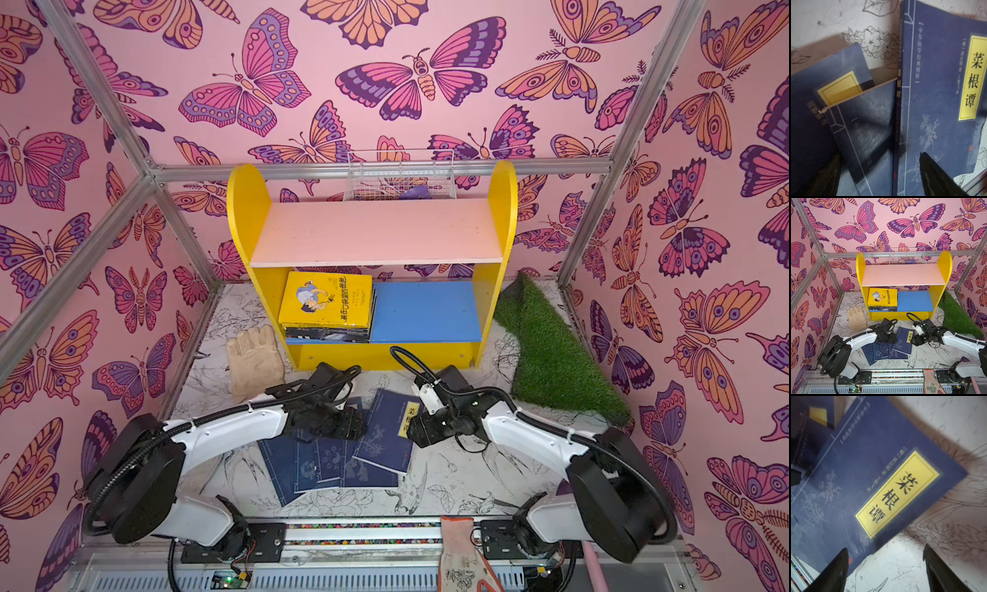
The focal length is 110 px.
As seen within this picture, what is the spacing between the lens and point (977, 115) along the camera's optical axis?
151mm

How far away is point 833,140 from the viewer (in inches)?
3.40

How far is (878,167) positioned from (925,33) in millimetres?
121

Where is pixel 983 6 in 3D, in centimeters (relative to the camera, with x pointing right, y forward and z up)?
(13.1, 16.2, 11.9)

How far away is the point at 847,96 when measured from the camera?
0.087 meters

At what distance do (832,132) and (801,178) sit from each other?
0.134ft

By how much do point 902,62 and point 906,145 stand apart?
7.2 cm

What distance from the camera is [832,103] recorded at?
0.081m

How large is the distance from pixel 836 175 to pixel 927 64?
114 millimetres

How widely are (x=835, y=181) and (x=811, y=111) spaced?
0.052 meters

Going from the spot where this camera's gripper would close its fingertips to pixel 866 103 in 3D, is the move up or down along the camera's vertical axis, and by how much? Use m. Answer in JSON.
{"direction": "up", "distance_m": 0.045}

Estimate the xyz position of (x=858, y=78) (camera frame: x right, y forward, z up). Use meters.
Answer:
(-0.026, 0.089, 0.015)

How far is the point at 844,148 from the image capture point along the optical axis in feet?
0.281

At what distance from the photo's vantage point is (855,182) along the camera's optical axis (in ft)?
0.312

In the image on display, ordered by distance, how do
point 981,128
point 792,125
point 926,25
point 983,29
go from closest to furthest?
1. point 792,125
2. point 926,25
3. point 983,29
4. point 981,128

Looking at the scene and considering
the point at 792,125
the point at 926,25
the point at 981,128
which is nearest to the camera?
the point at 792,125

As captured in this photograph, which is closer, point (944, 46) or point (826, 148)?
point (826, 148)

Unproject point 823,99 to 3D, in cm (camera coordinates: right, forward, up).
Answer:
(-4.8, 7.7, -0.1)

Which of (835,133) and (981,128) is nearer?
(835,133)

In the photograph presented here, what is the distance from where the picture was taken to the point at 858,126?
0.290 feet

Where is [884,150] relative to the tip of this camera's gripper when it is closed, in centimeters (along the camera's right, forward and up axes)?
(0.4, 1.0, 0.3)

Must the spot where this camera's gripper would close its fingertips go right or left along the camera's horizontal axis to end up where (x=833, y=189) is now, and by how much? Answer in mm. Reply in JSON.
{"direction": "left", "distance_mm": 32}

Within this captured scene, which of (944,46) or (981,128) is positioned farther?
(981,128)

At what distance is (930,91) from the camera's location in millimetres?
111

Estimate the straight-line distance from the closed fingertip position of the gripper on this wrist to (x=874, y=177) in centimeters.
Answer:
2.3

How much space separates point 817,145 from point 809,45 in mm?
77

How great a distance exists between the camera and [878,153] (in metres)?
0.102
